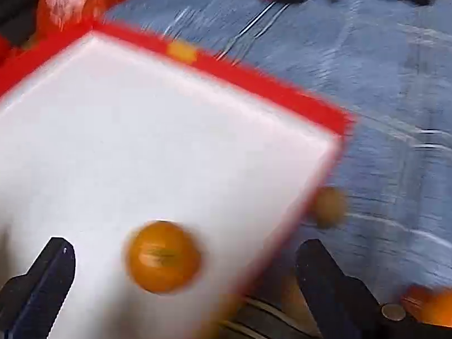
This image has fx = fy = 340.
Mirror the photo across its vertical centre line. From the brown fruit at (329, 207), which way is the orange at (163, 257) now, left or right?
right
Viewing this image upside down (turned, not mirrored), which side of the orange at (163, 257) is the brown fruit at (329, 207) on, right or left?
left
